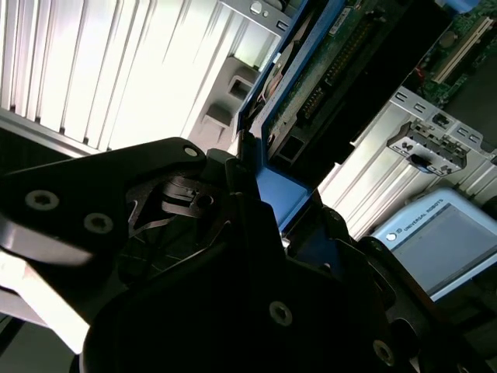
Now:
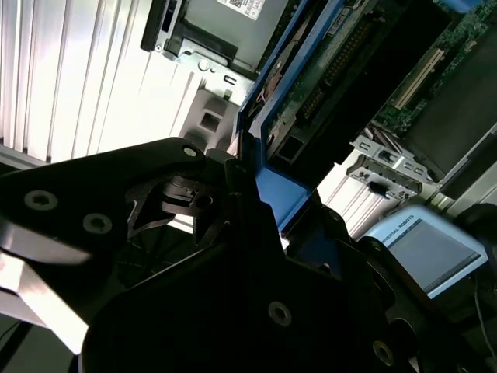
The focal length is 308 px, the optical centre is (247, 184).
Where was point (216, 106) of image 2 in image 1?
[246, 74]
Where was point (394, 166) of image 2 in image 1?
[447, 132]
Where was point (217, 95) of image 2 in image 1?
[247, 64]
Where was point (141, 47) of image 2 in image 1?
out of view
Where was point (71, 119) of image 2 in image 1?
[89, 86]
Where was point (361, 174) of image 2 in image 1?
[404, 145]
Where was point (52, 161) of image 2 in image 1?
[65, 133]
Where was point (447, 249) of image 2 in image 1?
[474, 236]
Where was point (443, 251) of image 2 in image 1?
[469, 239]
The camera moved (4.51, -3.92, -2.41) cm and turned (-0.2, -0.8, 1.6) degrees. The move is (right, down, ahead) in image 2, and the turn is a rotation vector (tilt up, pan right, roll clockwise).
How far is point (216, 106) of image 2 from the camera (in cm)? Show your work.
Match in image 1: (246, 74)
Lens distortion: small
With the camera's turn undone = (246, 74) rotated by (0.2, 0.8, -1.6) degrees = (247, 73)
Shift in y = 73 - 106 = -33 px
Pixels from centre = 73 - 184 = -111 px
Depth = (focal length * move down - pixels from centre * move ahead) / shift = (308 * (-3.92) - (-111) * (-2.41)) / (-33) = (-1207.36 - 267.51) / (-33) = -1474.87 / (-33) = 44.7 cm
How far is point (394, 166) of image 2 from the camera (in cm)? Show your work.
Match in image 1: (447, 132)
Lens distortion: small
With the camera's turn undone = (447, 132) rotated by (0.2, 0.8, -1.6) degrees = (452, 125)
Shift in x = 452 - 394 = 58 px
Pixels from centre = 452 - 247 = 205 px
Depth = (focal length * move right - pixels from centre * move ahead) / shift = (308 * 4.51 - 205 * (-2.41)) / 58 = (1389.08 - (-494.05)) / 58 = 1883.13 / 58 = 32.5 cm
